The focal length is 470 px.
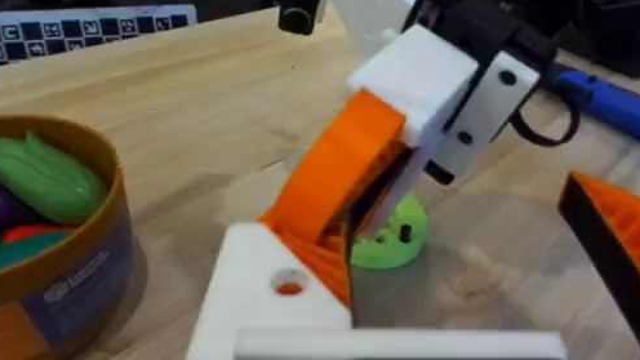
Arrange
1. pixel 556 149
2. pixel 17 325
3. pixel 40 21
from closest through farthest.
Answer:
pixel 17 325 < pixel 556 149 < pixel 40 21

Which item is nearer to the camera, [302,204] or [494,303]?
[302,204]

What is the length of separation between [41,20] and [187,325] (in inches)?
56.41

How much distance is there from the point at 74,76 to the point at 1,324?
37.3 cm

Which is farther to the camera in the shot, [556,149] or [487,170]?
[556,149]

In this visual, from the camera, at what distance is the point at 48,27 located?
4.689 ft

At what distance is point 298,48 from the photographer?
652mm

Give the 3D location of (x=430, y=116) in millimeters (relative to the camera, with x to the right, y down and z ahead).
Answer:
(39, -22, 164)

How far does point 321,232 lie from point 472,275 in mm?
260

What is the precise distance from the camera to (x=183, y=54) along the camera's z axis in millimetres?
607

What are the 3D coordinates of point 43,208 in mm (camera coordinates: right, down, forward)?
(-164, 17, 292)

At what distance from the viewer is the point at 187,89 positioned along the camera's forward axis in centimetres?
54.2

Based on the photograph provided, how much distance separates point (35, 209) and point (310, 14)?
0.22 meters

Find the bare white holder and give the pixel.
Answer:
(266,305)

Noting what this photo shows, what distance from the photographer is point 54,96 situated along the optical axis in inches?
20.06

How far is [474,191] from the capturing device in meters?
0.45

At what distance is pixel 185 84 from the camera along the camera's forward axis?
55.1 cm

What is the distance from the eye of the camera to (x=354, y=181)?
0.479ft
